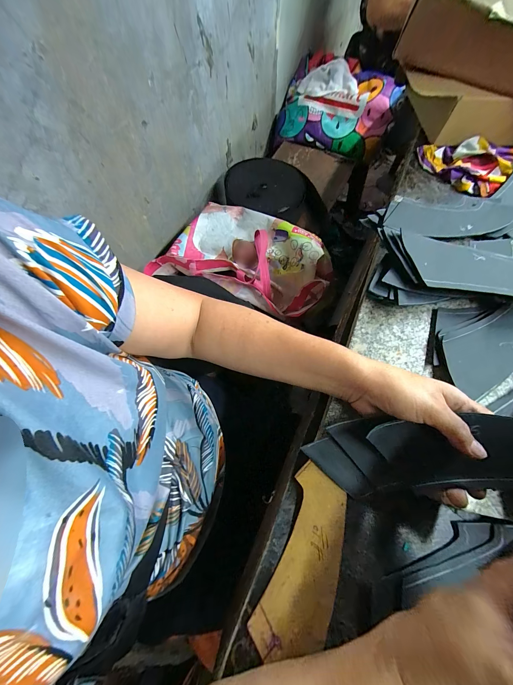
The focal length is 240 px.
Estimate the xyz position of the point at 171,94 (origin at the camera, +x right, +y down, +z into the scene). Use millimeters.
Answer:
(-167, -490, 487)

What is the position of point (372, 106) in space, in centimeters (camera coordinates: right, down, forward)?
(35.6, -71.7, 73.9)

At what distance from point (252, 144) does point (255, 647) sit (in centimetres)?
113.2

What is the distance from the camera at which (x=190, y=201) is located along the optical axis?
2.232ft

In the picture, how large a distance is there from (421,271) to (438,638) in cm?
31.0

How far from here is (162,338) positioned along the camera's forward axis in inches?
10.61

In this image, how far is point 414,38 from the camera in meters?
0.428

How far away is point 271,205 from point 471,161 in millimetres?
419

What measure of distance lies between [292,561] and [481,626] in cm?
14.0

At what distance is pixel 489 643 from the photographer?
13.2 centimetres

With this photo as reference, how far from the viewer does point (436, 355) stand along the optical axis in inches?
11.09

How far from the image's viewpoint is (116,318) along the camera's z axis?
0.689 ft

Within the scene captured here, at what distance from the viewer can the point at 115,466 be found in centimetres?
21.8

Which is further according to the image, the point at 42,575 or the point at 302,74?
the point at 302,74

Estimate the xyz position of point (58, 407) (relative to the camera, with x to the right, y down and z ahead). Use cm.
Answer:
(-14.4, 4.8, 18.0)

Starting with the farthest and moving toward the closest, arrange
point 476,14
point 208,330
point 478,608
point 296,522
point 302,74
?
1. point 302,74
2. point 476,14
3. point 208,330
4. point 296,522
5. point 478,608

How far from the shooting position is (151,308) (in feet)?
0.801

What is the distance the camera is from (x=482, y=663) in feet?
0.423

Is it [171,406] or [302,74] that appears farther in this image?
[302,74]

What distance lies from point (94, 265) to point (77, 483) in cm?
16.4

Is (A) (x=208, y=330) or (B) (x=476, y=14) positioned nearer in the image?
(A) (x=208, y=330)

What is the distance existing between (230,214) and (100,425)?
55.8 centimetres

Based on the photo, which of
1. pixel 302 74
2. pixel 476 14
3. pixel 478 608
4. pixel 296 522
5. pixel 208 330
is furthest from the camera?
pixel 302 74
